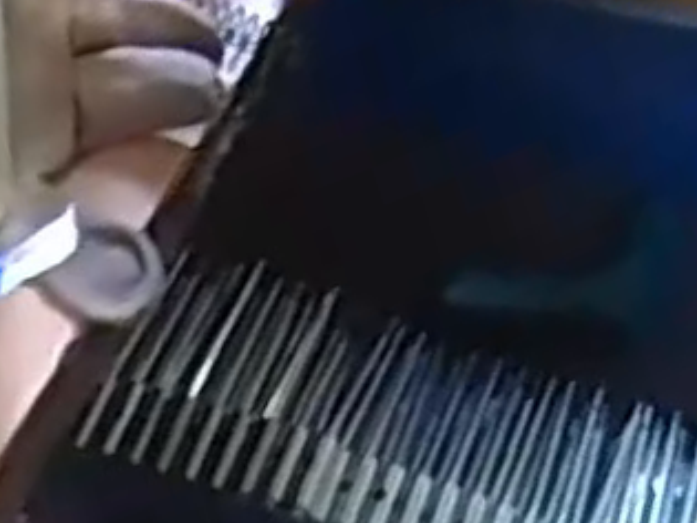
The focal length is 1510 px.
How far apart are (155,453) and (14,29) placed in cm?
25.4

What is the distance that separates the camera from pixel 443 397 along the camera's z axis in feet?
2.251

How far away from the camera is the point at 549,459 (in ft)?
2.194

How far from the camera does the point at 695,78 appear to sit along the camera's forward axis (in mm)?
700

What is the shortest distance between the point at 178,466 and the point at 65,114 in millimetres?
233

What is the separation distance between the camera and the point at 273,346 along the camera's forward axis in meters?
0.681

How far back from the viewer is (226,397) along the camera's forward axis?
25.91 inches

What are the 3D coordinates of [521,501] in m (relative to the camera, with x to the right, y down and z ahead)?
(0.075, 0.104, 0.652)

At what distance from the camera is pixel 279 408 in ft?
2.161

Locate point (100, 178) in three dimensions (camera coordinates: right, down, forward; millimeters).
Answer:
(-70, -24, 428)

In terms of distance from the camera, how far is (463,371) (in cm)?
69.9

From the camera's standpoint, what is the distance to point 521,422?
681 millimetres

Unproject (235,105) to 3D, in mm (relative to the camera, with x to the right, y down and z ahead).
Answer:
(-34, -47, 459)

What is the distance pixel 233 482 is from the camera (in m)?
0.628

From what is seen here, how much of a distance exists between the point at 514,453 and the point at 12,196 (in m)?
0.314
